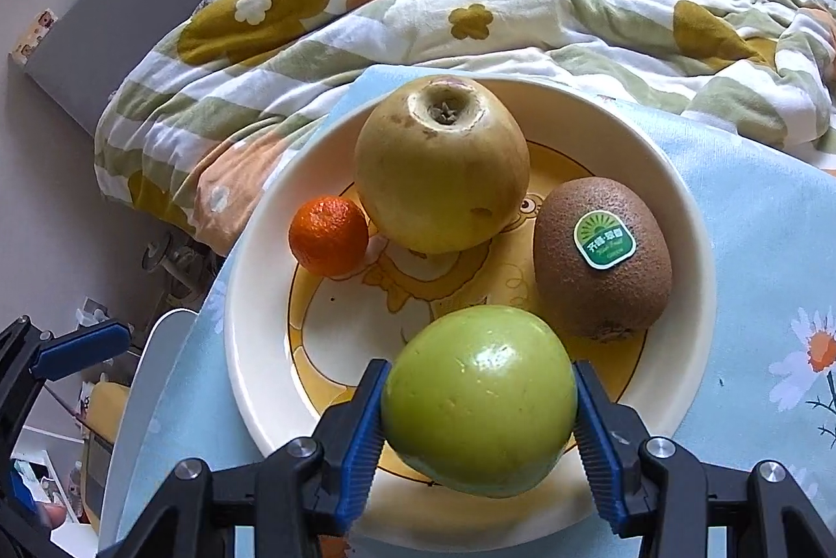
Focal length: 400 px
[request] Which side of the frame should the arm head for if it wants to avoid the blue daisy cloth at column 801, row 229: left or right?
Options: right | left
[reply] left
[request] If the brown kiwi were pushed sideways toward the image's nearest edge, would it go left or right?
Options: left | right
[reply] right
[request] Which edge of the photo, right or left, is the brown kiwi farther from?
Options: left | right
[reply] left
[request] Using clock directions with 12 straight ahead, is the blue daisy cloth at column 801, row 229 nearer 3 o'clock or 9 o'clock for someone in front of the camera facing it?
Options: 3 o'clock | 9 o'clock
[reply] 9 o'clock
[request] Which way, left or right in the camera's view, would the green apple move if kicked on the side turned away from the small tangerine at column 329, row 235?
Options: right | left
[reply] left
[request] Where, left or right, would the cream plate at column 249, row 333 be in a top-bottom flipped copy of the picture?
Options: right | left
[reply] left
